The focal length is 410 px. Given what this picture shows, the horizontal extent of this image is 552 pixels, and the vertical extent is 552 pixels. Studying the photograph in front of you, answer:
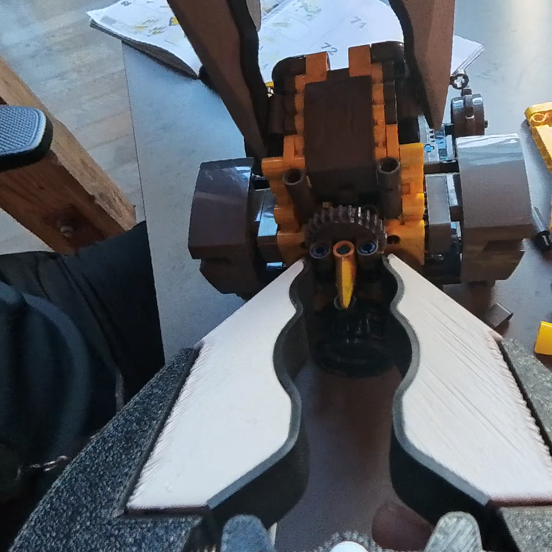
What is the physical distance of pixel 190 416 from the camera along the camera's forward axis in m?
0.08

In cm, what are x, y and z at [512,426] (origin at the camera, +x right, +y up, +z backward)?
(4.3, -2.8, -6.6)

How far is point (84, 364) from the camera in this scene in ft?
1.08

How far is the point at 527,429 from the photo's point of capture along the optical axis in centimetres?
6.6

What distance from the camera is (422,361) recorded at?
0.277ft

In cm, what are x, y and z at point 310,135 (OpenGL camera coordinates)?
(1.4, 4.7, -14.5)

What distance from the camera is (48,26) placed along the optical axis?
2492 millimetres

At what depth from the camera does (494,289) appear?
17.7 centimetres

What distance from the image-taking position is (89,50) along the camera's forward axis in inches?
87.05

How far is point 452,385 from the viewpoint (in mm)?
77

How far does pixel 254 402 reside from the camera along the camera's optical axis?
8.0 cm

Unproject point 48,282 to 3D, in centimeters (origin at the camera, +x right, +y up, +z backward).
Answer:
(-18.7, -0.9, -39.5)
